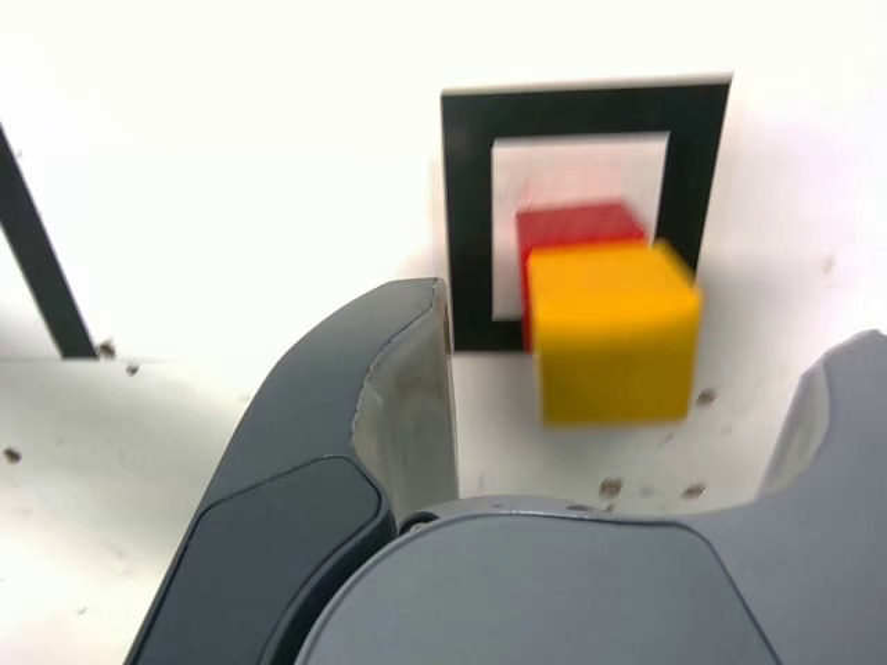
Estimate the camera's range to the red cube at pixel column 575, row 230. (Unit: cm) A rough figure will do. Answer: 18 centimetres.
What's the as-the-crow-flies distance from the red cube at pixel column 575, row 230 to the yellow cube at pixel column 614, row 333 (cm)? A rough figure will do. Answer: 5 centimetres.
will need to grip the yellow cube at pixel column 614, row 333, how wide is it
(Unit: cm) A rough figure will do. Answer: 4 centimetres.
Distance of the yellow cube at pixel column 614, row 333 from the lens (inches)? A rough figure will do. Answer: 5 inches.
